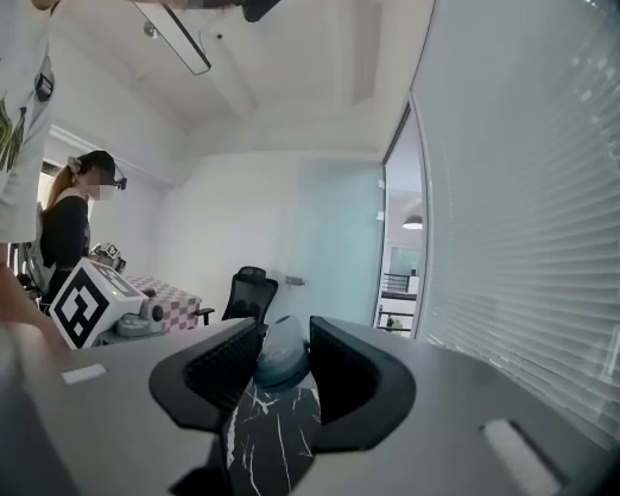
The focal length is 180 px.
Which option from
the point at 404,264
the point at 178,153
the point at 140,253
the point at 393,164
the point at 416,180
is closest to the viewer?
the point at 393,164

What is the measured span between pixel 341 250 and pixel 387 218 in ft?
1.848

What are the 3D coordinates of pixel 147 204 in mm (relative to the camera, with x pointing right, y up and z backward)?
(-2417, 614, -2008)

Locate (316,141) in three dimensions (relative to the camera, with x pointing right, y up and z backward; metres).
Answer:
(0.102, 1.268, -1.939)

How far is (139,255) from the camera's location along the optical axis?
6.436 feet

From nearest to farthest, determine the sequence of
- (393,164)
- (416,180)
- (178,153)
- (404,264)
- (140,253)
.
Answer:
(393,164) < (416,180) < (140,253) < (178,153) < (404,264)

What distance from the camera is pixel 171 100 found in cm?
165.8

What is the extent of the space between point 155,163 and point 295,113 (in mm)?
2135

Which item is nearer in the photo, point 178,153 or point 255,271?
point 255,271

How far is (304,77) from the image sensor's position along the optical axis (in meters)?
1.709

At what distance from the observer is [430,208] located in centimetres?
79.2

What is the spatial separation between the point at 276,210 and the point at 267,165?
0.584 metres

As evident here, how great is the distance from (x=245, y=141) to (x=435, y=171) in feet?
7.370

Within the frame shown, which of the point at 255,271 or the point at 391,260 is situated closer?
the point at 255,271

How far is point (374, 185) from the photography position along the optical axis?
5.738 feet

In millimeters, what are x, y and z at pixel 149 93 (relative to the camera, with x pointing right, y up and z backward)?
(-2200, 2151, -1363)

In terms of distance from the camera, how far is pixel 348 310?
171.4cm

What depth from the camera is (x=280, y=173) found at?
1.896 metres

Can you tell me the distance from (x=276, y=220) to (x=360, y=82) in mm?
2030

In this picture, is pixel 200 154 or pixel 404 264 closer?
pixel 200 154

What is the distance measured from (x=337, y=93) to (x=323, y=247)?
193.8 cm

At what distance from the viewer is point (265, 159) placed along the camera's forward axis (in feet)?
6.383

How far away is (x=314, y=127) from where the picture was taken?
6.448 ft
